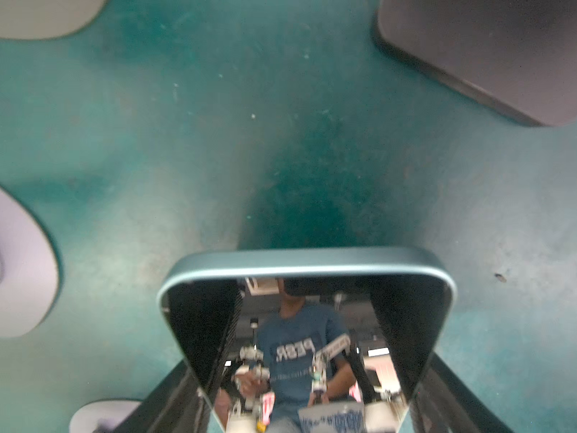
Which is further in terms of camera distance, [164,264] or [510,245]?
[164,264]

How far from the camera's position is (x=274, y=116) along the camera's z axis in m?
0.088

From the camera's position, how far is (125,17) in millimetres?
85

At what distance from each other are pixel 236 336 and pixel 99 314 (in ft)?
0.294

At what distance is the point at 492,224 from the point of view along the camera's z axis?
0.088 m

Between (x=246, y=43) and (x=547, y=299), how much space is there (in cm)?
15.2

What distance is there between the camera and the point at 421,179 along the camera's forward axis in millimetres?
86

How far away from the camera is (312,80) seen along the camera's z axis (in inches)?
3.24

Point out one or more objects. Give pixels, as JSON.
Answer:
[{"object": "shirt", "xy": [290, 329]}]

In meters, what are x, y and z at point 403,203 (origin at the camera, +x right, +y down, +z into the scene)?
(0.045, -0.005, 0.090)

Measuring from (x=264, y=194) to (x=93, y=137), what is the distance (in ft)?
0.226

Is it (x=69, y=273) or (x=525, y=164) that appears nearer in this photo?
(x=525, y=164)

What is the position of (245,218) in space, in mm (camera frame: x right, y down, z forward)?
(-17, 0, 101)

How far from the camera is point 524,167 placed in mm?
80

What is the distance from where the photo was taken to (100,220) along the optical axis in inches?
4.41

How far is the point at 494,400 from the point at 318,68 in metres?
0.165

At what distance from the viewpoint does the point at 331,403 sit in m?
0.080
